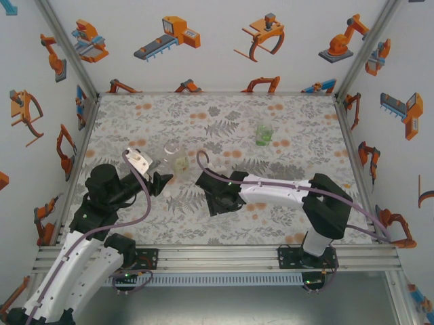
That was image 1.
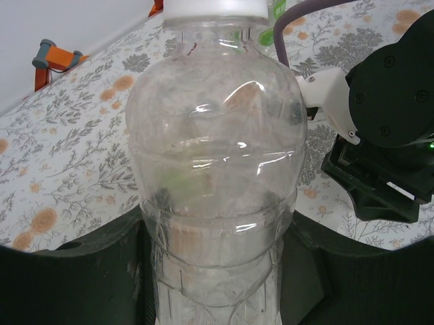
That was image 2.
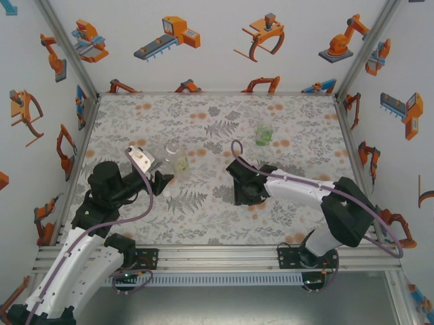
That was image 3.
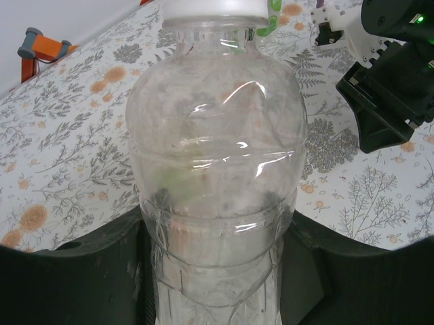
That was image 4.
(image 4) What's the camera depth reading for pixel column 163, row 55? 0.528 m
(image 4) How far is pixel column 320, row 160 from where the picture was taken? 0.393 m
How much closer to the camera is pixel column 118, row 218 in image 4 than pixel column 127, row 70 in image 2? 0.452 m
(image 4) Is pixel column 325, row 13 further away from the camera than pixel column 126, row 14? no
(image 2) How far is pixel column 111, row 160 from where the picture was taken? 0.449 m
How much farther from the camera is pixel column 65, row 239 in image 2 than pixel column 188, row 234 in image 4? 0.312 m
